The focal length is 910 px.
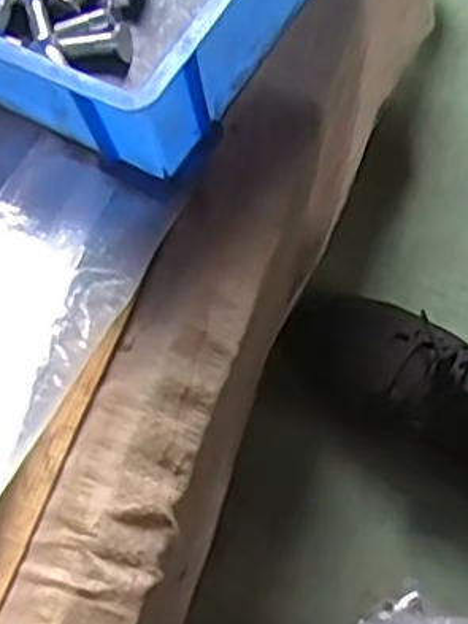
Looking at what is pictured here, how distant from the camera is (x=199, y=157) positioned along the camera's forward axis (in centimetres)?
41.8

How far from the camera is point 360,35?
517mm

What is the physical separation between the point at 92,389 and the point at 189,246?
77mm

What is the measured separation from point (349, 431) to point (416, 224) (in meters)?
0.186

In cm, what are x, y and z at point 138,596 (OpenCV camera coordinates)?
(-3.9, 11.5, 38.4)

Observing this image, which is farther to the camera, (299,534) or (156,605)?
(299,534)

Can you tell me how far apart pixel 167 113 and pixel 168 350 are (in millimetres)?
104

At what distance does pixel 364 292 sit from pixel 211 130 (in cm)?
34.6

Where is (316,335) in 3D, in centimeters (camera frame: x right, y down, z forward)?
(5.9, 1.6, 65.1)

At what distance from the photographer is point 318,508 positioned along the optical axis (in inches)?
26.04

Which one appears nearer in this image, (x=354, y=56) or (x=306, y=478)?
(x=354, y=56)

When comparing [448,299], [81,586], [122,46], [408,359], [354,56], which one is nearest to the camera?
[81,586]

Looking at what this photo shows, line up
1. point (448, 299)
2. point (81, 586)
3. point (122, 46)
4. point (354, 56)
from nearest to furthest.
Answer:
point (81, 586)
point (122, 46)
point (354, 56)
point (448, 299)

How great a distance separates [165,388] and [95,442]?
38 mm

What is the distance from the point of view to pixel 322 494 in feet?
2.175

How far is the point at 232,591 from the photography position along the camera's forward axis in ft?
2.099

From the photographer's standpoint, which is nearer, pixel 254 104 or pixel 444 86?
pixel 254 104

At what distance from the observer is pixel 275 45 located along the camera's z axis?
17.35 inches

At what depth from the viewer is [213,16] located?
0.359 meters

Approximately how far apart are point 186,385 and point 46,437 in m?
0.065

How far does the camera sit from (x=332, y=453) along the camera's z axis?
665 mm

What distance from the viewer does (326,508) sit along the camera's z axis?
661 millimetres

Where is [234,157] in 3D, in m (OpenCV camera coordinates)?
(0.000, -0.075, 0.438)
